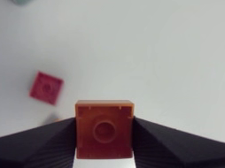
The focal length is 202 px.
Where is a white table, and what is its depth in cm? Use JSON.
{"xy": [212, 53], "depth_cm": 28.7}
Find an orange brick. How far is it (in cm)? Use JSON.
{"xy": [104, 137], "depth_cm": 10.2}
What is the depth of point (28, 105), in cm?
23.1
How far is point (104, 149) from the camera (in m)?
0.103
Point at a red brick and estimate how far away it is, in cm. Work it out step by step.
Position in the image: (45, 86)
Opposite edges: (41, 100), (50, 75)
Apparent size = √((50 - 41)² + (100 - 75)²) = 27 px
Physical size ≈ 3.0 cm
Distance = focal length × physical size / apparent size = 202 × 3.0 / 27 = 22.4 cm
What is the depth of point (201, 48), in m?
0.286
